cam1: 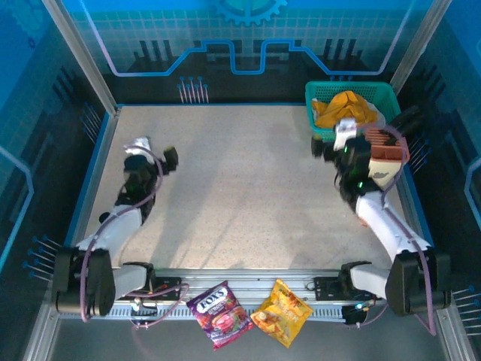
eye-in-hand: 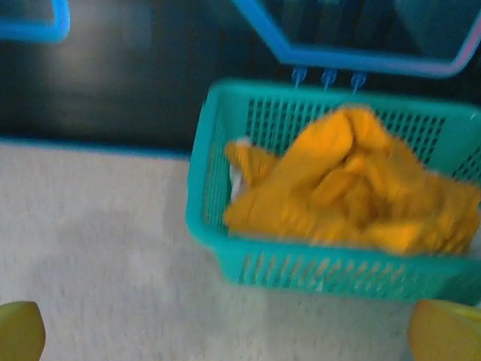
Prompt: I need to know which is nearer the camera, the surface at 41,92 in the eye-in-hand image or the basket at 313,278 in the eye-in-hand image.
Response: basket at 313,278 in the eye-in-hand image

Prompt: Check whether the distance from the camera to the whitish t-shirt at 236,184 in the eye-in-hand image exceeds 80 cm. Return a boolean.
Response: false

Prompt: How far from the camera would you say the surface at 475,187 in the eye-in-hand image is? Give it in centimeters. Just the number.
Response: 32.8

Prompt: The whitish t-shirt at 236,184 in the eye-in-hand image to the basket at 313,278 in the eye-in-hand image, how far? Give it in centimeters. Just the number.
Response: 14.2

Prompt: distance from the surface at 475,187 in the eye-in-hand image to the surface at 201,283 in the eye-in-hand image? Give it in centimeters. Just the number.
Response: 26.2

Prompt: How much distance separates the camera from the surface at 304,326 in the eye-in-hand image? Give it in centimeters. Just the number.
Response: 34.5

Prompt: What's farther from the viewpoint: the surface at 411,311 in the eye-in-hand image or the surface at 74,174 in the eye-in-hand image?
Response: surface at 74,174 in the eye-in-hand image

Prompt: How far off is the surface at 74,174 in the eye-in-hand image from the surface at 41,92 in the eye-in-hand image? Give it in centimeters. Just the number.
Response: 12.2

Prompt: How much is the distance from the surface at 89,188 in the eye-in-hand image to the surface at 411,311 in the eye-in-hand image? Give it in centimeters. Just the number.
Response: 38.3

